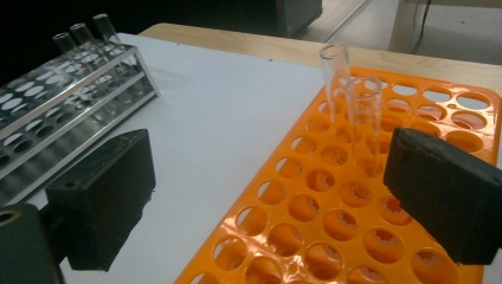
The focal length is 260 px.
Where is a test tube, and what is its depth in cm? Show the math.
Location: (365, 85)
Opposite edges: (364, 76), (364, 174)
Size in the image = 174 − 76 = 98 px
Real size ≈ 6.1 cm
Distance = focal length × real size / size in the image = 260 × 6.1 / 98 = 16.2 cm
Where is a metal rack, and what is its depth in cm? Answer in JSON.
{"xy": [65, 103], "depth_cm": 28.0}
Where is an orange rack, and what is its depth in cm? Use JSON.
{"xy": [316, 227], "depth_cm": 14.3}
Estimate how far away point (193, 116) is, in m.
0.315
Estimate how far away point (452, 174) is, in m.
0.064
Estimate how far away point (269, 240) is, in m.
0.143
